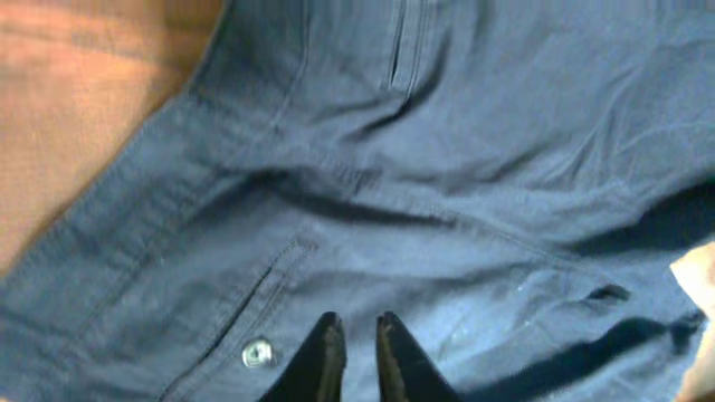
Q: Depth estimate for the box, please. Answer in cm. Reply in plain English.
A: I can't find the box in this picture.
Q: Of the button and the spot at (184, 213), which sits deeper in the scene? Reply in plain English.
A: That's the button.
Q: What depth would a depth sensor at the camera report for the spot at (238, 317)? Answer in cm. Reply in plain English.
A: That's 21 cm.
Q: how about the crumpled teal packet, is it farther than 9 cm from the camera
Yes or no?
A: I don't see the crumpled teal packet anywhere in the frame.
